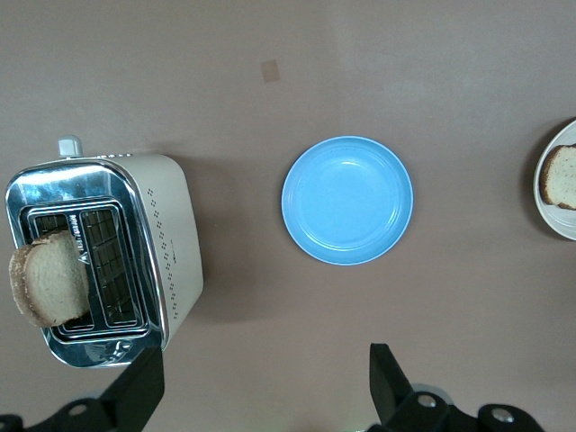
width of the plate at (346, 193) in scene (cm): 19.8
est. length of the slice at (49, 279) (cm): 9.5
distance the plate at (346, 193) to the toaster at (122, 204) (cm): 31.7
